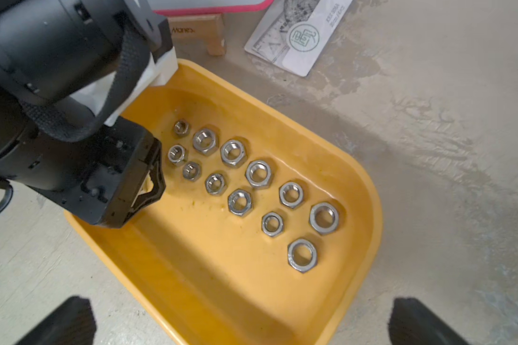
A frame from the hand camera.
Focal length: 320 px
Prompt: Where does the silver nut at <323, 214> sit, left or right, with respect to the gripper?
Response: right

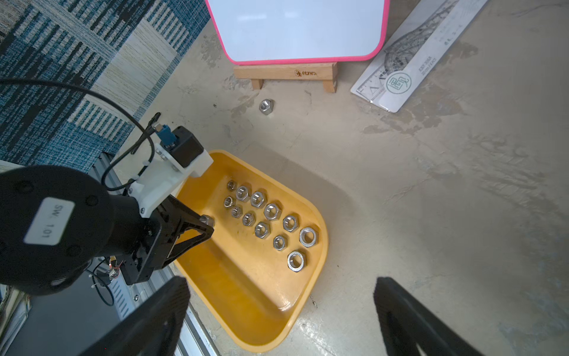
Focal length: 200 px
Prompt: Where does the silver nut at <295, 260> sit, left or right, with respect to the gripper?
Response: right

